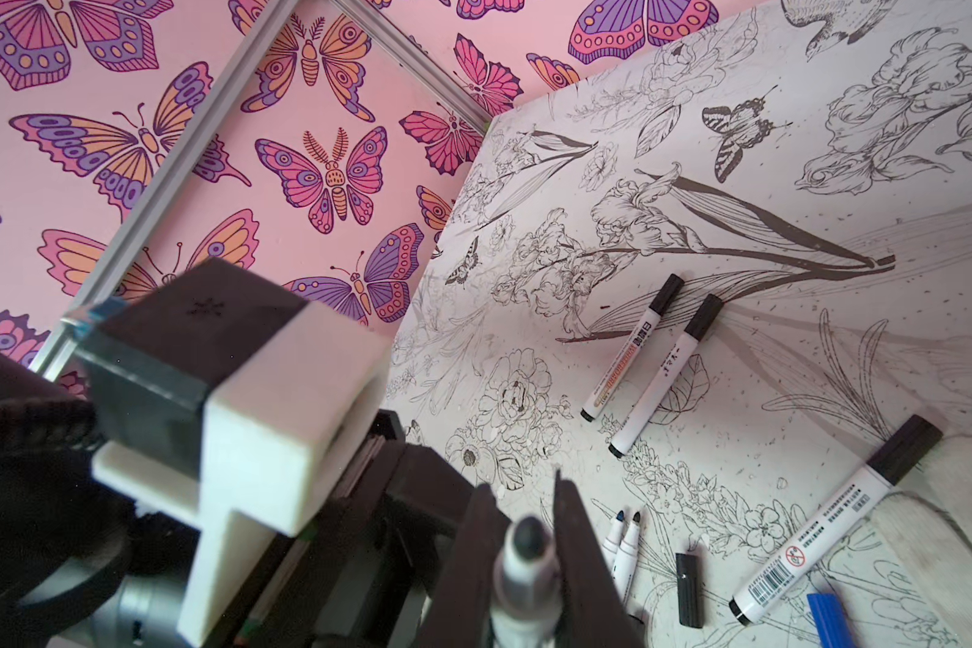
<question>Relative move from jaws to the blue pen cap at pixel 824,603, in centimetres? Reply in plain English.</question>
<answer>14.8 cm to the right, 13.9 cm down and 5.3 cm forward to get there.</answer>
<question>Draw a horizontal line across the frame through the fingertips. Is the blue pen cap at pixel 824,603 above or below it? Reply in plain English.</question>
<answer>In the frame, the blue pen cap at pixel 824,603 is below the fingertips.</answer>
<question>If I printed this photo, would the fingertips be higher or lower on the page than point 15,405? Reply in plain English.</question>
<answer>In the photo, the fingertips appear lower than point 15,405.</answer>
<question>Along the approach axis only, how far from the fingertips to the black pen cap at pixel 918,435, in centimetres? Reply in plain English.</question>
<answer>8.8 cm or so.</answer>
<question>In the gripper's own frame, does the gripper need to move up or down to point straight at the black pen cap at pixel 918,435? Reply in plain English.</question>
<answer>For pointing at the black pen cap at pixel 918,435, the required vertical shift in the gripper's frame is down.</answer>
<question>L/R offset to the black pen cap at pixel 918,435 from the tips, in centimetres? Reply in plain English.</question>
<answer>Close to 19.5 cm to the right.</answer>
